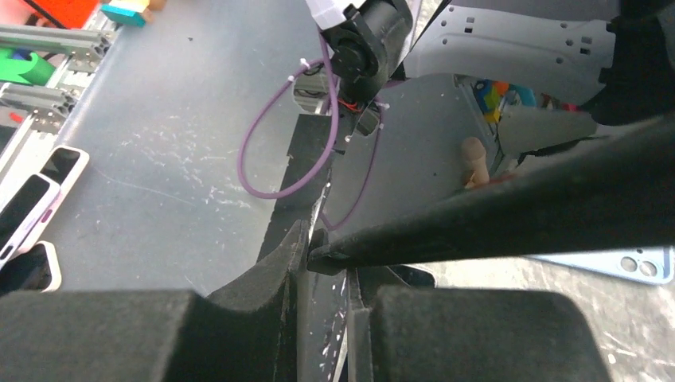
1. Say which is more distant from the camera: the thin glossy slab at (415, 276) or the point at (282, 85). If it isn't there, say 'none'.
the point at (282, 85)
